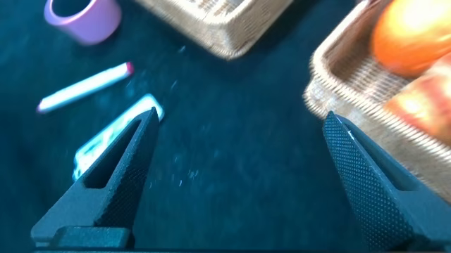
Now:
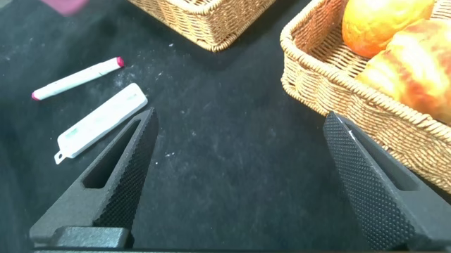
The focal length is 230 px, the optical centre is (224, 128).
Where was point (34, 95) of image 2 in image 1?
[41, 105]
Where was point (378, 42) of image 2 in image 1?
[415, 65]
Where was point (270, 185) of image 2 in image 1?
[296, 207]
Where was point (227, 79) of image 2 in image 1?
[246, 91]
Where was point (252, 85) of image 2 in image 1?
[274, 99]
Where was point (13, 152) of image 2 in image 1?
[30, 167]
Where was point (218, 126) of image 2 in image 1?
[241, 144]
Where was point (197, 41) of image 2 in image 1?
[212, 46]
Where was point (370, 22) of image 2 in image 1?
[406, 45]
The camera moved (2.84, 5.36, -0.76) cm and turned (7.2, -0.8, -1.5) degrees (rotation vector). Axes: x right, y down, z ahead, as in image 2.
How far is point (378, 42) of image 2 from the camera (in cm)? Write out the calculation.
Match in image 1: (415, 65)
Lens distortion: small
Without the rotation = (415, 65) rotated by (-7.2, 0.8, 1.5) degrees = (417, 100)
Parallax in y = 100 - 42 = 58 px
Pixels from centre = 100 - 128 = -28 px
Depth = (focal length × move down - pixels from centre × move ahead) / parallax = (230 × 5.36 - (-28) × (-0.76)) / 58 = (1232.8 - 21.28) / 58 = 1211.52 / 58 = 20.9 cm
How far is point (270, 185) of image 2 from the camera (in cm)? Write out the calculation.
Match in image 1: (296, 207)
Lens distortion: small
Without the rotation = (296, 207) rotated by (-7.2, 0.8, 1.5) degrees = (301, 243)
Parallax in y = 243 - 185 = 58 px
Pixels from centre = 243 - 128 = 115 px
Depth = (focal length × move down - pixels from centre × move ahead) / parallax = (230 × 5.36 - 115 × (-0.76)) / 58 = (1232.8 - (-87.4)) / 58 = 1320.2 / 58 = 22.8 cm
